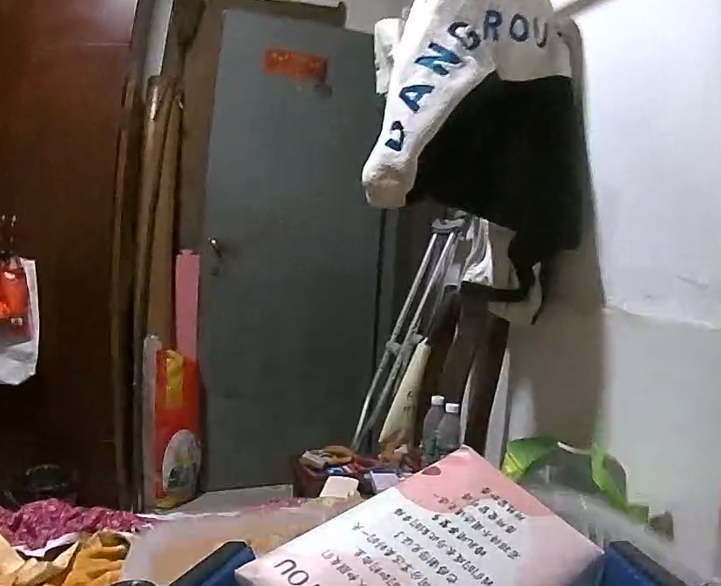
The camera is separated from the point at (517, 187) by 1.28 meters.
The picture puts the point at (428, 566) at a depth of 0.13 meters.
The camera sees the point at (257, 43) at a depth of 2.55 meters.
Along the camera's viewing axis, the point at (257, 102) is 2.56 meters out.
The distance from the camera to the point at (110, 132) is 2.12 meters.
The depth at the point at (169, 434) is 2.39 meters.
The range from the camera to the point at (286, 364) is 2.66 meters.
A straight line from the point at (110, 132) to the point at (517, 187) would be 1.51 meters long.
